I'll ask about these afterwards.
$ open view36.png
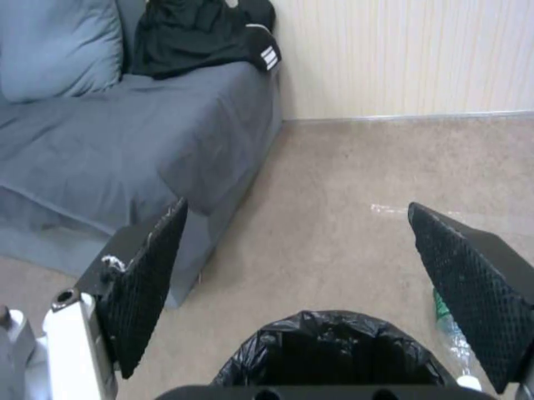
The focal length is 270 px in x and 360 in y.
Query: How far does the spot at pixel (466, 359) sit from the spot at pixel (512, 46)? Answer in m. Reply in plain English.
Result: Around 0.738 metres, point to point.
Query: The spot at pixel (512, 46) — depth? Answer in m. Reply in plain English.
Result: That's 0.787 metres.
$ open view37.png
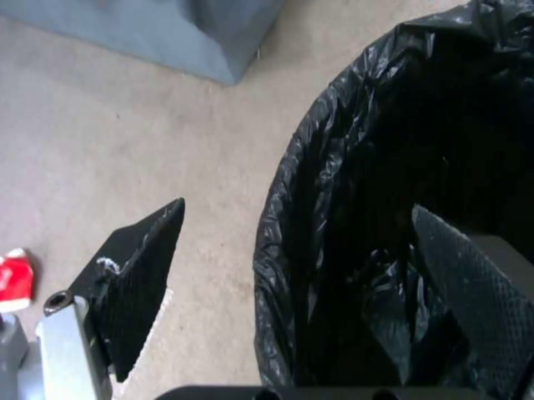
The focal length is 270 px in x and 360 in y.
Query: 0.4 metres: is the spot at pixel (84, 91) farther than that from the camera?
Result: Yes
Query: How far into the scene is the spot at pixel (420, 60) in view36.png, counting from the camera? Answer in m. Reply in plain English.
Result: It's about 0.885 metres away.
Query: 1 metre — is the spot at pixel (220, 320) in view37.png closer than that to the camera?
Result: Yes
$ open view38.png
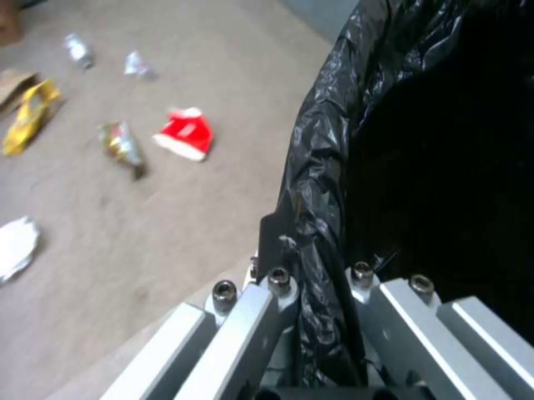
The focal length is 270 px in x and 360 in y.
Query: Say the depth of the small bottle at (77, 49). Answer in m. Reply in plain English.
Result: The depth is 0.916 metres.
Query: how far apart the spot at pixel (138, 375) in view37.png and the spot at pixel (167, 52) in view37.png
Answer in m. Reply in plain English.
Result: Roughly 0.503 metres.
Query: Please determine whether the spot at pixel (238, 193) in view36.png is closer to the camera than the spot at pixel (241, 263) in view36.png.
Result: No
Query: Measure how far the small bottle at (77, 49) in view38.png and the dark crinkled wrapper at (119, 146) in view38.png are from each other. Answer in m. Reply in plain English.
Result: approx 0.441 metres
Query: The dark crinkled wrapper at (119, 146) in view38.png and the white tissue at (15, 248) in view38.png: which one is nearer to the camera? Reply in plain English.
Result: Pretty sure it's the white tissue.
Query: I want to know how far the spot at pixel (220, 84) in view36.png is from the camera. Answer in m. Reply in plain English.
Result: Around 0.728 metres.
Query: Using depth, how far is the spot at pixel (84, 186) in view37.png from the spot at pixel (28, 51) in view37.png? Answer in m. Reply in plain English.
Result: 0.670 metres or so.
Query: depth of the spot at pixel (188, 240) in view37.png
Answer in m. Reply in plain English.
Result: Somewhere near 0.483 metres.
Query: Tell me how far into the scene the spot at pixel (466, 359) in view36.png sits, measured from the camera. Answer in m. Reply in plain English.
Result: It's about 0.454 metres away.
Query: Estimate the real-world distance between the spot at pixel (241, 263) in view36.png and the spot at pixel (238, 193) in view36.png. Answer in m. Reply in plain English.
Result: Looks like 0.178 metres.
